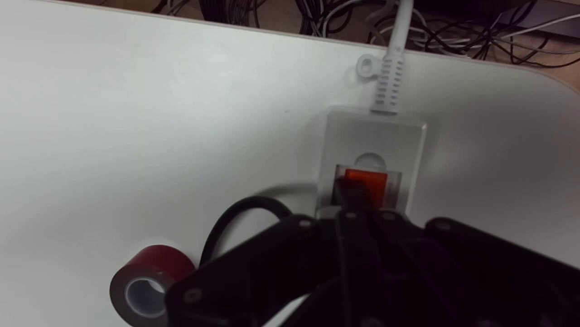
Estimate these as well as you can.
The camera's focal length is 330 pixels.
> depth of pixel column 499, row 234
Roughly is fine. Use a full sentence.
The estimated depth of pixel column 499, row 234 from the camera is 21 cm.
> In this picture, how far from the camera is pixel column 226, row 115? Roughly is fine. Use a full sentence.
The camera's distance to pixel column 226, row 115 comes out to 20 cm.
> From this vantage point, how far off is pixel column 311, row 210? Roughly is fine. Use a full sentence.
Seen from the camera, pixel column 311, row 210 lies at a depth of 21 cm.
> How far away from the viewer does pixel column 437, row 148 sit? Roughly is fine. Use a full sentence.
Pixel column 437, row 148 appears at a camera distance of 20 cm.
> Where along the depth axis is pixel column 124, row 42, counting from the camera? Roughly is fine. Use a full sentence.
In camera coordinates, pixel column 124, row 42 has a depth of 20 cm.
